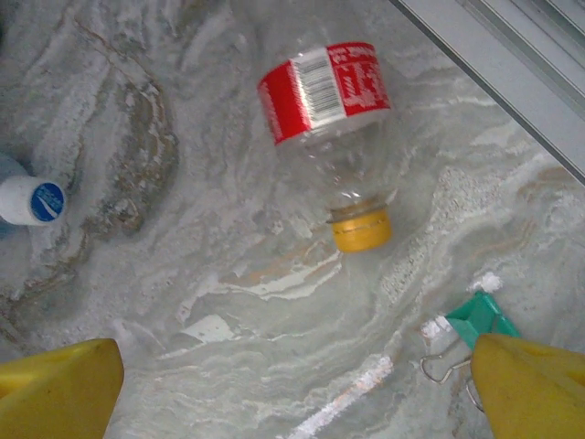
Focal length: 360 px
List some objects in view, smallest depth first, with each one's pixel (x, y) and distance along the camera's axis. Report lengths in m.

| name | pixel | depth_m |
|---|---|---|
| clear plastic bottle | [323, 95] | 0.158 |
| green binder clip | [481, 315] | 0.199 |
| bottle with white cap | [26, 199] | 0.209 |

